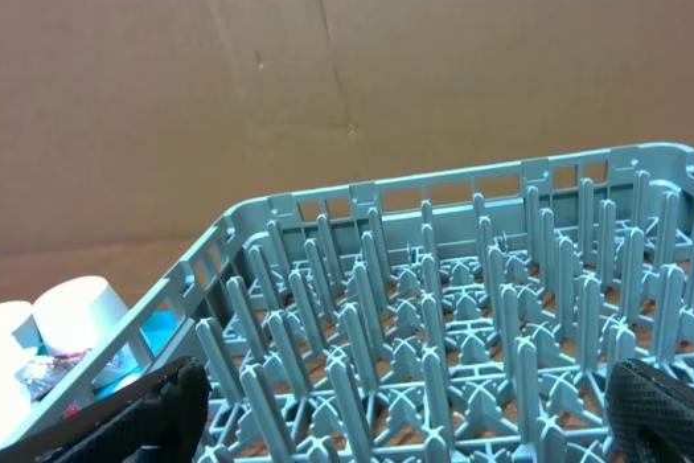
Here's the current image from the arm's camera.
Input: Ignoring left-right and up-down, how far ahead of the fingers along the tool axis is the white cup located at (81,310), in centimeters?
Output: 23.2 centimeters.
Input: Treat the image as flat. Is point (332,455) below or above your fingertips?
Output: Below.
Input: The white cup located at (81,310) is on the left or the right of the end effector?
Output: Left.
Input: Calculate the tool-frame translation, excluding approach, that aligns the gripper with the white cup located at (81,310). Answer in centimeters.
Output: Left: 28.7 centimeters / down: 15.2 centimeters.
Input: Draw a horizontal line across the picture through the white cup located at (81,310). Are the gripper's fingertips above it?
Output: No.
